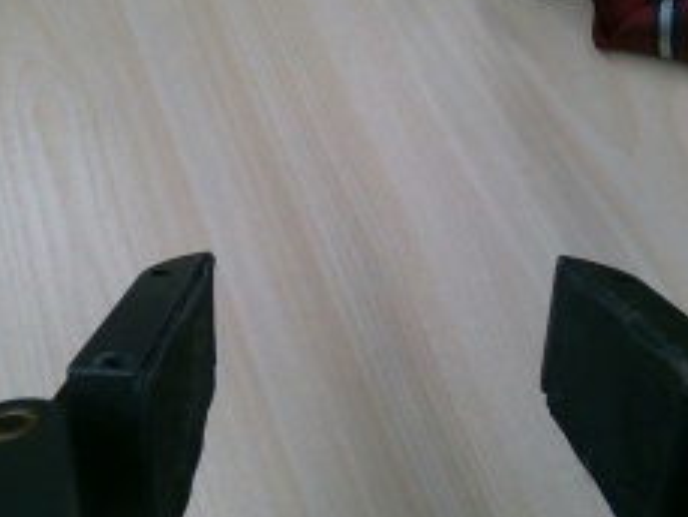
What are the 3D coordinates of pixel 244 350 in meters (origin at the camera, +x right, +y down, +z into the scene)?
(-0.029, 0.026, 0.187)

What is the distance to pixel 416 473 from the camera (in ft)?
0.583

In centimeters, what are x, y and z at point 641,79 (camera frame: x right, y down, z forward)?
(9.5, -5.7, 21.2)

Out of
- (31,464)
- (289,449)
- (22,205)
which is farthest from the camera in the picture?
(22,205)

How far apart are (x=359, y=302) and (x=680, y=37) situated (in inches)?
5.00

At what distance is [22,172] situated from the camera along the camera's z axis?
0.202 meters

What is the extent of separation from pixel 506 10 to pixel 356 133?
0.068m

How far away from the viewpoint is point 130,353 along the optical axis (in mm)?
74

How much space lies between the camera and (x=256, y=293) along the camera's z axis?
19.2cm

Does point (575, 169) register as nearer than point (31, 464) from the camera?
No

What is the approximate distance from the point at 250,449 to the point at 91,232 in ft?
0.267

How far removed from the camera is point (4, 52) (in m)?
0.214

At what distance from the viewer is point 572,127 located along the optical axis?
207 mm

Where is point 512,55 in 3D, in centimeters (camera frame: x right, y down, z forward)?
(5.5, -6.6, 21.4)

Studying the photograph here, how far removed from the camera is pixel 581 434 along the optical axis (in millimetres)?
94

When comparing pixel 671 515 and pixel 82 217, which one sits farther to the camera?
pixel 82 217

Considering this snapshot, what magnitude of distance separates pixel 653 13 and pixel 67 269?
19.3 cm

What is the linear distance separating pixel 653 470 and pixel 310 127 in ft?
0.504

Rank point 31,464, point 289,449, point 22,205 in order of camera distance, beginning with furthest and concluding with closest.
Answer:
point 22,205 → point 289,449 → point 31,464

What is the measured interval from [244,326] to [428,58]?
0.105 metres

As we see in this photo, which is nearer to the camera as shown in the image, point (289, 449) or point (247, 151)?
point (289, 449)

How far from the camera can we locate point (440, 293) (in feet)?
0.630

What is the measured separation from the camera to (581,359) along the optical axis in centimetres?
9.3
